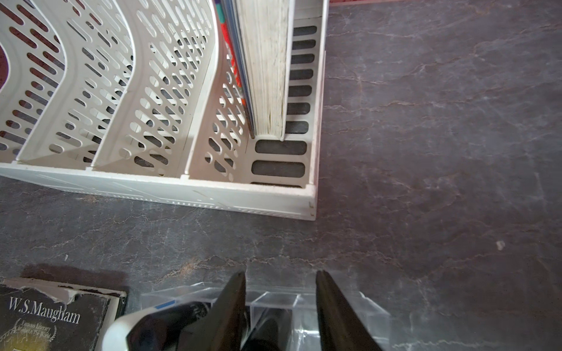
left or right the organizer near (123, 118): left
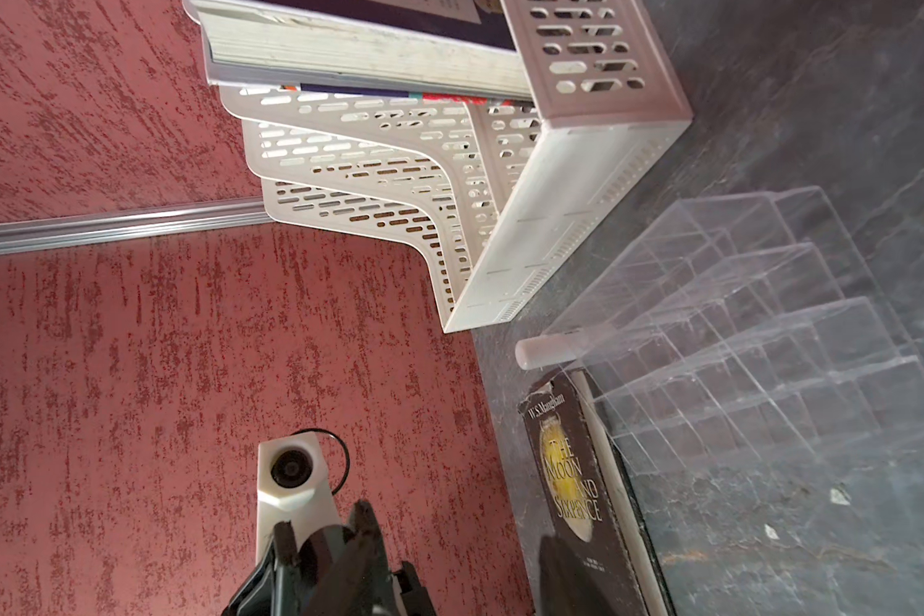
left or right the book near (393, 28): left
